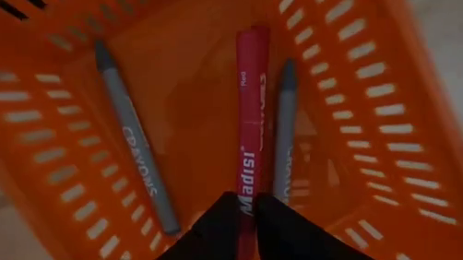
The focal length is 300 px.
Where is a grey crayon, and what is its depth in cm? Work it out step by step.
Position in the image: (122, 102)
Opposite edges: (97, 41), (174, 234)
Size in the image = √((174 - 97)² + (234 - 41)²) = 208 px
Actual size ≈ 8.6 cm
Distance = focal length × actual size / size in the image = 300 × 8.6 / 208 = 12.4 cm
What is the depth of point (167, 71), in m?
0.125
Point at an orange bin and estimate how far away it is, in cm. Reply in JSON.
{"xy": [388, 188], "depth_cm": 11.8}
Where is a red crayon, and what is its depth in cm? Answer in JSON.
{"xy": [253, 38], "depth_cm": 9.4}
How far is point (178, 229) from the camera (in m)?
0.131
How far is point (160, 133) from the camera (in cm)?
12.9
